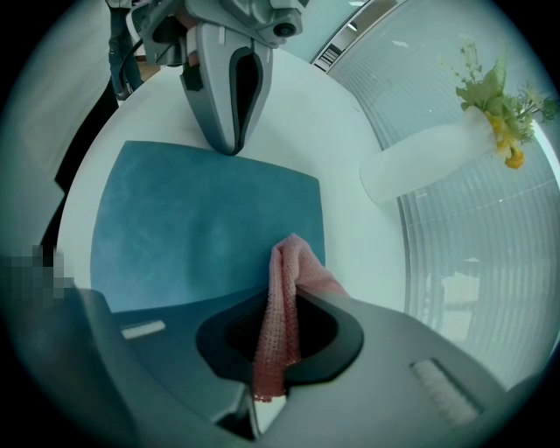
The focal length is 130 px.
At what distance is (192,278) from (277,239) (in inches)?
3.00

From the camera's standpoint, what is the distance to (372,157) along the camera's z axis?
8.85 inches

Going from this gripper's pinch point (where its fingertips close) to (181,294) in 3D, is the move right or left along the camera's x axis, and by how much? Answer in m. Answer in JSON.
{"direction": "left", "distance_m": 0.066}

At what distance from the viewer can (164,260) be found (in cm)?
7.5

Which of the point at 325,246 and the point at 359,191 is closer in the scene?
the point at 325,246

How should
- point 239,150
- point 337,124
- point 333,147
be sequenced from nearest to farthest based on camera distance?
point 239,150, point 333,147, point 337,124

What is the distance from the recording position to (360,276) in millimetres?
176

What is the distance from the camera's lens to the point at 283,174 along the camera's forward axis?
0.141 meters

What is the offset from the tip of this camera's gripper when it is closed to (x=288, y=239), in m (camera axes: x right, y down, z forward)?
(0.012, -0.036, 0.018)

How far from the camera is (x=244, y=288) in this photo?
9.6 centimetres

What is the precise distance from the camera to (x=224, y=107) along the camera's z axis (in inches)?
3.06

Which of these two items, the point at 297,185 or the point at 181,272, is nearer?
the point at 181,272

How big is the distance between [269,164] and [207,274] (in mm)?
118

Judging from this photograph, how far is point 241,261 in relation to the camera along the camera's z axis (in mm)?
101

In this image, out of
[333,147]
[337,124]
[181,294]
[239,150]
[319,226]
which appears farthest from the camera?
[337,124]

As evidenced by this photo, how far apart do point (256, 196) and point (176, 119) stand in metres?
0.136

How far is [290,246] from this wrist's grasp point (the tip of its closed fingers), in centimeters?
3.6

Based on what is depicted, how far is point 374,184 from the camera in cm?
22.0

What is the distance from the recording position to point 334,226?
171mm

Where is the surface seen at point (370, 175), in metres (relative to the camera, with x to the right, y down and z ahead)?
(0.171, -0.090, 0.223)

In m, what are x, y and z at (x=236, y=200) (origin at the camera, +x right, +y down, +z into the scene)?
(-0.040, -0.018, 0.111)

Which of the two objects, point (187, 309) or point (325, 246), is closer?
point (187, 309)

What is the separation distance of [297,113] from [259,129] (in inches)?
4.17

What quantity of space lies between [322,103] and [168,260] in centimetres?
41.9

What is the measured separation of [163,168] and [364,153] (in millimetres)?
389

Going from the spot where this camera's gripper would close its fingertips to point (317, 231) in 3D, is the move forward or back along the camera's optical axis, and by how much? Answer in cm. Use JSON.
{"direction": "forward", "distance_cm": 3.5}

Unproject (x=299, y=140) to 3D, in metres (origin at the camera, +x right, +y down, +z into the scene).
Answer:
(0.026, -0.122, 0.180)
